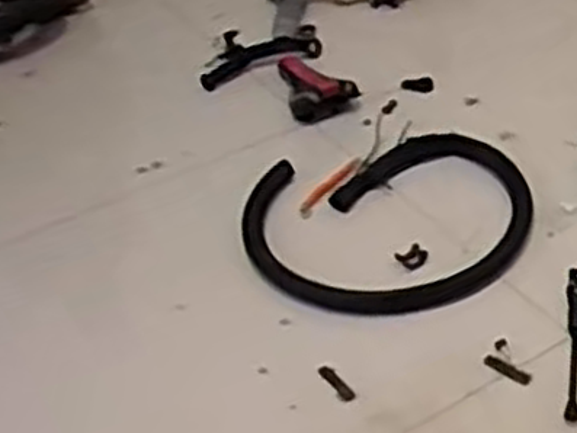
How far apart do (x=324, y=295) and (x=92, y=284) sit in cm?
36.4

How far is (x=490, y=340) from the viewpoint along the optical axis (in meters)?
1.536

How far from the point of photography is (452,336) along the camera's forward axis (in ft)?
5.109

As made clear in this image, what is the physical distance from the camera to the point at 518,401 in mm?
1457

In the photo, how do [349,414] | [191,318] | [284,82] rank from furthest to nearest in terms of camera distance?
[284,82] > [191,318] > [349,414]

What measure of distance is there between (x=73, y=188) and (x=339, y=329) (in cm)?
59.4

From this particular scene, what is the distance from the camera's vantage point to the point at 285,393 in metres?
1.521

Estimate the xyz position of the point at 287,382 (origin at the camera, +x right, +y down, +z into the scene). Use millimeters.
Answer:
(-1, 242, 1534)

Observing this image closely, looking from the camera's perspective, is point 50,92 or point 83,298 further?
point 50,92

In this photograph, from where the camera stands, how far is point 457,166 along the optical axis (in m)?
1.914

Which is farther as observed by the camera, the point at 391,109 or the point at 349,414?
the point at 391,109

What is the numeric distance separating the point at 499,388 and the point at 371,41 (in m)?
1.093

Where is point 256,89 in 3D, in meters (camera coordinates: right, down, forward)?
(-0.063, -0.261, 2.179)

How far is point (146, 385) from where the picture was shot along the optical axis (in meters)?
1.541

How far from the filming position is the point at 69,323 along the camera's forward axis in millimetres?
1636

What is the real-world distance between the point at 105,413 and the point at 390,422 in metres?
0.401

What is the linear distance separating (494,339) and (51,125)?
1.013m

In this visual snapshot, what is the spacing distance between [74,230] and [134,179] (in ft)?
0.585

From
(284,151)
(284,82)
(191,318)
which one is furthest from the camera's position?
(284,82)

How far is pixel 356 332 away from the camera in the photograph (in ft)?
5.226

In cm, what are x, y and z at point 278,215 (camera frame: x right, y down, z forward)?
(-1.6, -0.1, 182.4)

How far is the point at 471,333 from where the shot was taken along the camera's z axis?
155.6 centimetres
